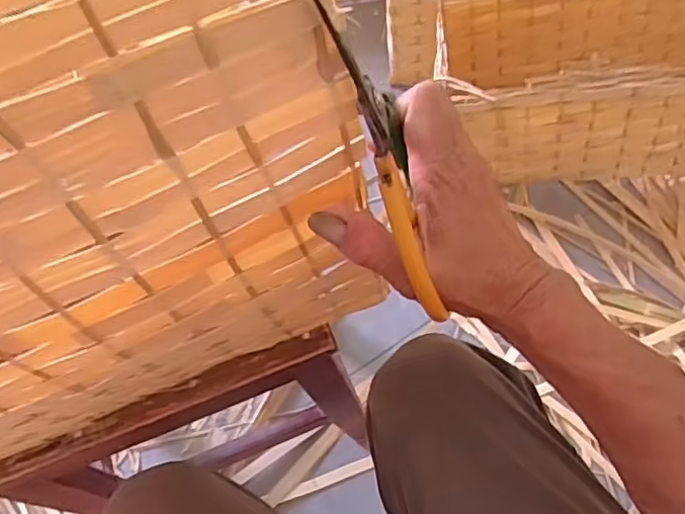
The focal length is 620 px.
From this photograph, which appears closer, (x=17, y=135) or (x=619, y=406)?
(x=17, y=135)

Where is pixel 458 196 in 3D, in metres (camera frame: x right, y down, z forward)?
(0.062, -0.030, 0.327)

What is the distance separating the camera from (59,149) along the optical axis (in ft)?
0.863

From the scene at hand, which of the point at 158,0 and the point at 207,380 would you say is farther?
the point at 207,380

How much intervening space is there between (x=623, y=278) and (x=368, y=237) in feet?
2.295

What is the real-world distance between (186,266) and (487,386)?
21.0 centimetres

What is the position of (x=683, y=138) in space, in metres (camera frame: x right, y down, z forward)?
(0.470, -0.159, 0.843)

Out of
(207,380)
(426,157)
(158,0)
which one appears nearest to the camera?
(158,0)

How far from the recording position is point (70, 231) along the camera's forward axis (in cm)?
28.7

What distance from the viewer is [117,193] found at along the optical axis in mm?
283

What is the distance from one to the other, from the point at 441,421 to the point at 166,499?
20.3 cm

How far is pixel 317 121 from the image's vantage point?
12.04 inches

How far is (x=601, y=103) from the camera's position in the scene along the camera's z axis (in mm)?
808

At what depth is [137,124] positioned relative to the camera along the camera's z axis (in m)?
0.268

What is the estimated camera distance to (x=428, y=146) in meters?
0.327

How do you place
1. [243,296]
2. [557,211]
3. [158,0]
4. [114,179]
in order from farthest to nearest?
1. [557,211]
2. [243,296]
3. [114,179]
4. [158,0]

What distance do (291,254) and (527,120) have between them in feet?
1.894

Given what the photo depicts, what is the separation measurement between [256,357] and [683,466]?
32.2 cm

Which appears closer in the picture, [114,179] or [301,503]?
[114,179]

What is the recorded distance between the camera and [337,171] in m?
0.333

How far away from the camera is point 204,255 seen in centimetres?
33.6

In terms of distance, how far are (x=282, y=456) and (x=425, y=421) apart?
481mm

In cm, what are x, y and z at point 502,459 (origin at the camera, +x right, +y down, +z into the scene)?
(10.0, 12.7, 36.5)
